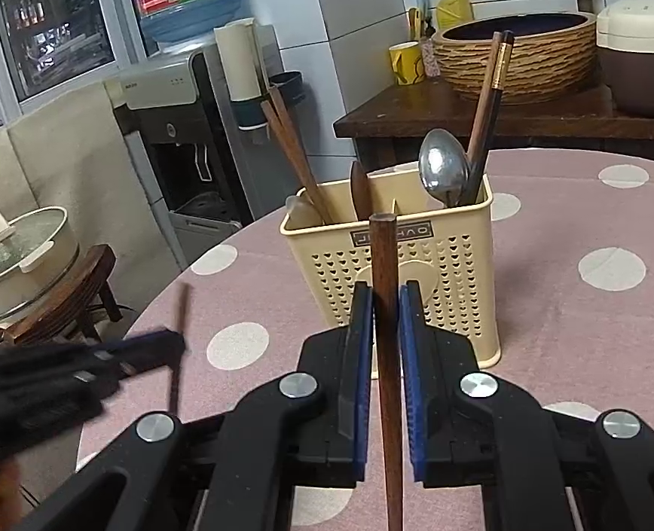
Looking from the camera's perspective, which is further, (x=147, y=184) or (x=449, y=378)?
(x=147, y=184)

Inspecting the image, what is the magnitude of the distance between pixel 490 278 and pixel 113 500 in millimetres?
288

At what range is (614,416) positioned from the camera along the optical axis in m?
0.07

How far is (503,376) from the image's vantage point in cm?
34.4

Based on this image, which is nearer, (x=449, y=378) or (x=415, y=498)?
(x=449, y=378)

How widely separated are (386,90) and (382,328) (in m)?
1.15

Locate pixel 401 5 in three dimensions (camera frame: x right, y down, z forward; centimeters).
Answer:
(20.8, -75.3, 118.5)

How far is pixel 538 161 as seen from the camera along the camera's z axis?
611mm

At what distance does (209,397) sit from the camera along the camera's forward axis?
41.7cm

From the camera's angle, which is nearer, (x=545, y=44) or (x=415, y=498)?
(x=415, y=498)

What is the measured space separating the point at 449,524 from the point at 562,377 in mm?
145

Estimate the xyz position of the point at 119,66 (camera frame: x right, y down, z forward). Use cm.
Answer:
(-58.5, -50.9, 109.1)

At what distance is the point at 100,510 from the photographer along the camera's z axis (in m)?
0.06

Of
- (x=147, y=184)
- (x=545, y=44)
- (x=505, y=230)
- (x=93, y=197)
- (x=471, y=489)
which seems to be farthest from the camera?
(x=147, y=184)

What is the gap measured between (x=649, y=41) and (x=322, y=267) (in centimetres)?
63.6

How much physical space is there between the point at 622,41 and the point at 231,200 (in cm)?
89.1

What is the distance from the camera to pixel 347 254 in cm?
31.1

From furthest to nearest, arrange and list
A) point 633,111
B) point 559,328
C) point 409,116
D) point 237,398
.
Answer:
point 409,116, point 633,111, point 237,398, point 559,328

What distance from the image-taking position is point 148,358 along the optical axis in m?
0.22

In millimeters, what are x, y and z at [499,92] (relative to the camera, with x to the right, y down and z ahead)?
(116, -115, 282)

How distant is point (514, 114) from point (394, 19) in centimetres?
58.5

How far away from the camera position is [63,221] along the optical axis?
727 millimetres

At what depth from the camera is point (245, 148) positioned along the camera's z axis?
104.3 cm
